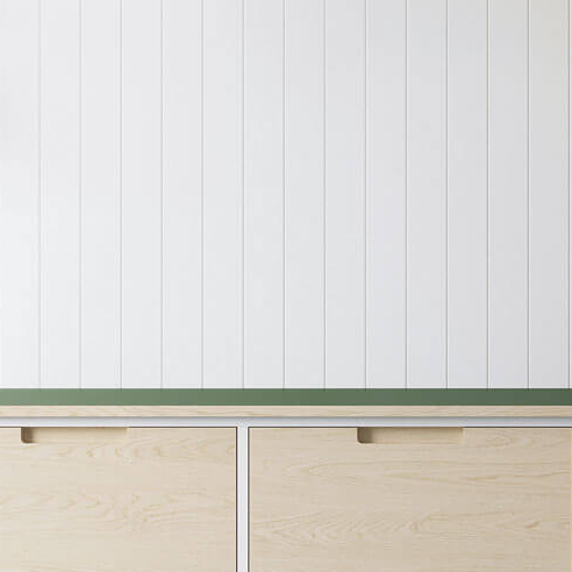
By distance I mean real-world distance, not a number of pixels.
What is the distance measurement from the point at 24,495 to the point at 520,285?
1192 millimetres

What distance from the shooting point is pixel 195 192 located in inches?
121

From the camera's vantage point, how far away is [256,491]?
2.64 m

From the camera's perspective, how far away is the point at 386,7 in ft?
10.0

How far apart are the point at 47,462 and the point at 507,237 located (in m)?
1.15

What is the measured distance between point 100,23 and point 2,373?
2.72 feet

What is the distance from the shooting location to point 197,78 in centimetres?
307

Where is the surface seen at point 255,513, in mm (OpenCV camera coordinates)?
(-60, 440, 2637)

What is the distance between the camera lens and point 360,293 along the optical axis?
3.07 meters

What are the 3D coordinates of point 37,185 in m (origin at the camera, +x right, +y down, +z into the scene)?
(-0.57, -0.23, 3.08)

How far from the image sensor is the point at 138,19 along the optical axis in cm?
307

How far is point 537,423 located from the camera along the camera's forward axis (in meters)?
2.64

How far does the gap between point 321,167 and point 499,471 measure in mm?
833

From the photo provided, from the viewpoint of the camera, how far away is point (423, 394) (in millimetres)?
2854

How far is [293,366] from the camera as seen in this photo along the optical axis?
3.08m

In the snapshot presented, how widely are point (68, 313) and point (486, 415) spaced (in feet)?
3.31

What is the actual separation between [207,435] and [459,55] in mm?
1063

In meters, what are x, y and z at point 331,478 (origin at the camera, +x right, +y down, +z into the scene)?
(0.09, 0.37, 2.63)
